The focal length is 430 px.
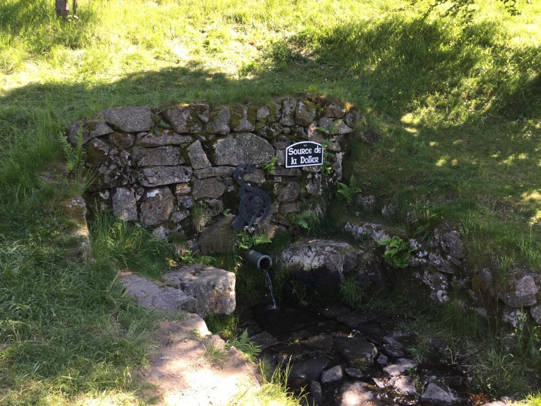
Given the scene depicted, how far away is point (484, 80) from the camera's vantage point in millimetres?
8094

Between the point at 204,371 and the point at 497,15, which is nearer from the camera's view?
the point at 204,371

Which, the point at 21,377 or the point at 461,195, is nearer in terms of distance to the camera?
the point at 21,377

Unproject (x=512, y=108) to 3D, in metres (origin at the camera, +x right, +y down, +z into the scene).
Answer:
(4.32, -1.69, 7.70)

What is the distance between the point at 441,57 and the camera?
846cm

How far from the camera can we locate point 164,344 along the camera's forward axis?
3.38 m

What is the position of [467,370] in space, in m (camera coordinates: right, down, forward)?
(2.00, 1.70, 4.37)

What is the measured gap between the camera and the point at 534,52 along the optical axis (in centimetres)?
848

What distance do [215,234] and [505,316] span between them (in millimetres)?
3576

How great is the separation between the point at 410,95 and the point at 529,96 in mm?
2103

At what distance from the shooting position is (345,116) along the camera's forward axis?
6.69m

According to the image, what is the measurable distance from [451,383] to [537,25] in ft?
28.9

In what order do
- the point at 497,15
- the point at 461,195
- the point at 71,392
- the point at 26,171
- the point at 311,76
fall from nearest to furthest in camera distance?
the point at 71,392 < the point at 26,171 < the point at 461,195 < the point at 311,76 < the point at 497,15

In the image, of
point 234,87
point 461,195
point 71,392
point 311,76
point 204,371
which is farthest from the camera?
point 311,76

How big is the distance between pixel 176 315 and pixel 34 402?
1377 millimetres

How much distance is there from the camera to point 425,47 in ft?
28.2

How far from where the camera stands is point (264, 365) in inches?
157

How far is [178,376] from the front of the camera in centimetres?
309

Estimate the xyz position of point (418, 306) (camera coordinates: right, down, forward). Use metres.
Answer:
(1.83, 1.27, 5.32)

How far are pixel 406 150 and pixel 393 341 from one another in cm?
318

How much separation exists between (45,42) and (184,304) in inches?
225

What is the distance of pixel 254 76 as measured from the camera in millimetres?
7695

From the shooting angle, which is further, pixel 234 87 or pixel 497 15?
pixel 497 15
